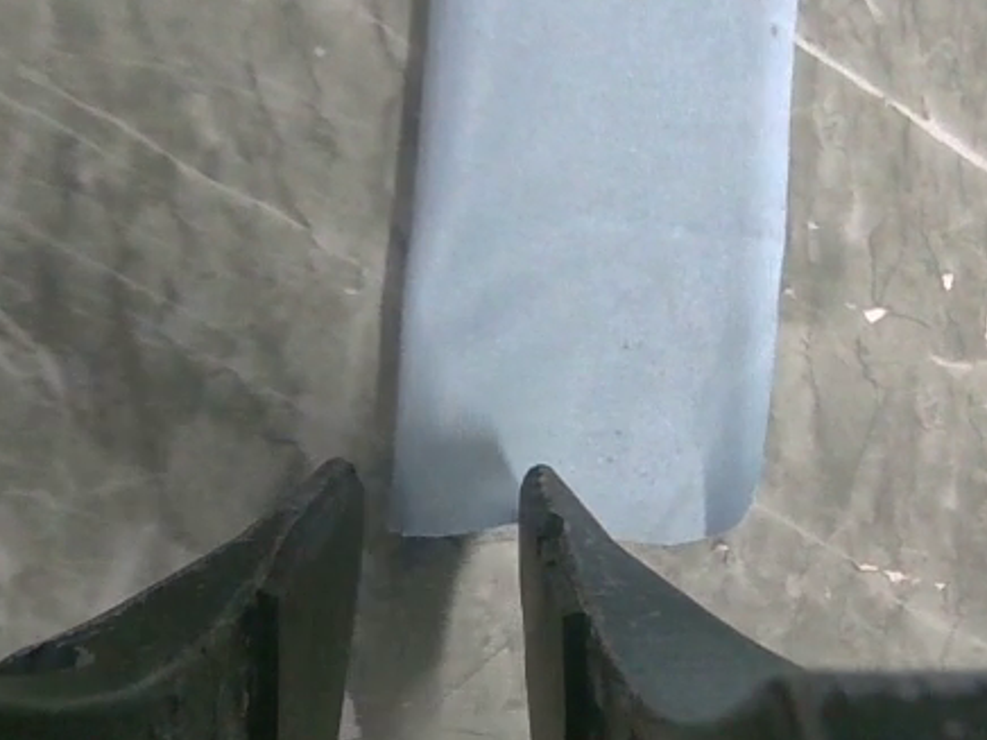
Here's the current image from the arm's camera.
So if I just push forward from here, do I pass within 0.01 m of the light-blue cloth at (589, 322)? No.
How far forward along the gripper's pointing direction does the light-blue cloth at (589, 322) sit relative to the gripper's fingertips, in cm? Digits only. 2.8
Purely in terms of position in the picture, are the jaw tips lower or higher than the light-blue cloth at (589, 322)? Lower.
